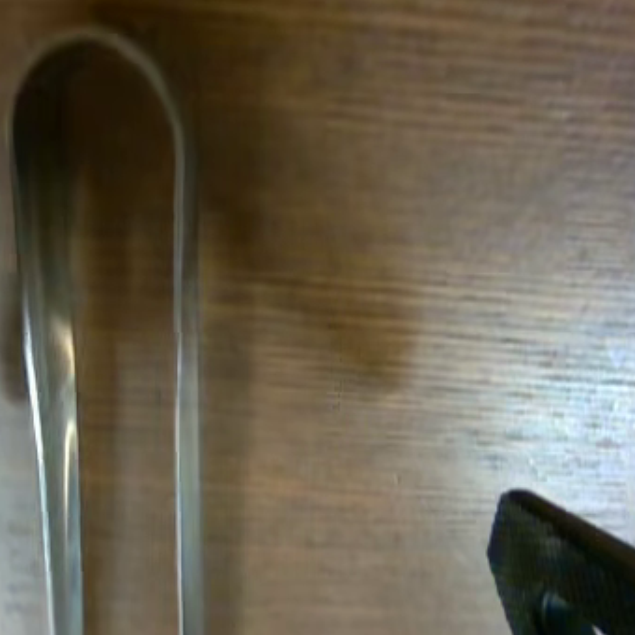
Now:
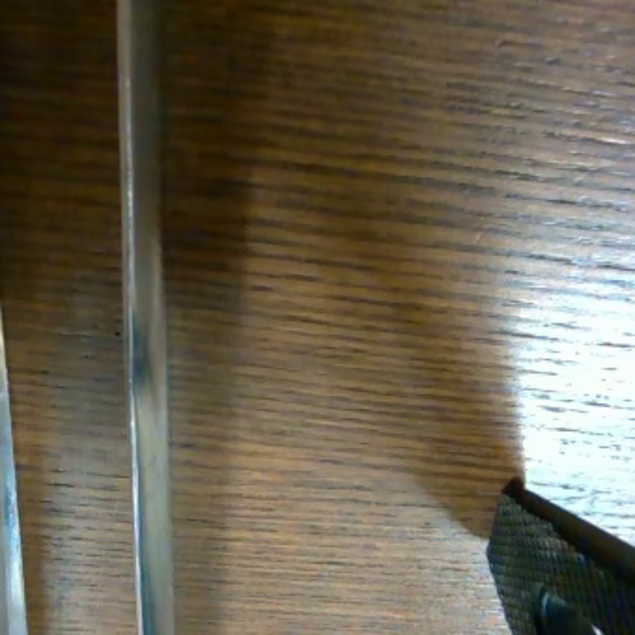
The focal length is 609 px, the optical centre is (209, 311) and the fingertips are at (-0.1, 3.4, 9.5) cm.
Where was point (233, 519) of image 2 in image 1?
[246, 536]
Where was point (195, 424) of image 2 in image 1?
[217, 463]
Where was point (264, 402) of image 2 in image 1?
[268, 445]
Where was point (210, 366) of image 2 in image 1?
[226, 419]
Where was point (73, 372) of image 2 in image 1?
[130, 424]
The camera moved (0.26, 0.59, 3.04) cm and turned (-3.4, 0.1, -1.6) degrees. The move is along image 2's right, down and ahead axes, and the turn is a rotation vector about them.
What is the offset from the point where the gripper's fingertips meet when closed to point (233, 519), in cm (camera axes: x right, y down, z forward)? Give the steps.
Same point in image 1: (246, 536)
Lens distortion: small
Corrected for the turn = (246, 536) rotated by (3.4, -0.1, 1.6) degrees = (239, 497)
Disparity in y = 497 - 519 = -22 px
Pixels from centre = 497 - 311 = 186 px
Depth = (focal length * move down - pixels from centre * move ahead) / disparity = (609 * 0.59 - 186 * 3.04) / (-22) = (359.31 - 565.44) / (-22) = -206.13 / (-22) = 9.4 cm
Right of the camera = (x - centre x) * depth / focal length = (233 - 209) * 9.4 / 609 = 0.4 cm
Down from the camera = (y - centre y) * depth / focal length = (519 - 311) * 9.4 / 609 = 3.2 cm
Offset = (right, down, depth) - fingertips = (0.4, 3.2, 9.4) - (-0.1, 3.4, 9.5) = (0.5, -0.2, -0.1) cm
Between the fingers? yes
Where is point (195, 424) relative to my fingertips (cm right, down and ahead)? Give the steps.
Same point in image 1: (217, 463)
Lens distortion: small
Corrected for the turn = (217, 463) rotated by (3.4, -0.1, 1.6) degrees = (212, 425)
Disparity in x = 212 - 195 = 17 px
Pixels from centre = 212 - 209 = 3 px
Depth = (focal length * move right - pixels from centre * move ahead) / disparity = (609 * 0.26 - 3 * 3.04) / 17 = (158.34 - 9.12) / 17 = 149.22 / 17 = 8.8 cm
Right of the camera = (x - centre x) * depth / focal length = (195 - 209) * 8.8 / 609 = -0.2 cm
Down from the camera = (y - centre y) * depth / focal length = (424 - 311) * 8.8 / 609 = 1.6 cm
Offset = (right, down, depth) - fingertips = (-0.2, 1.6, 8.8) - (-0.1, 3.4, 9.5) = (-0.1, -1.8, -0.7) cm
Between the fingers? no
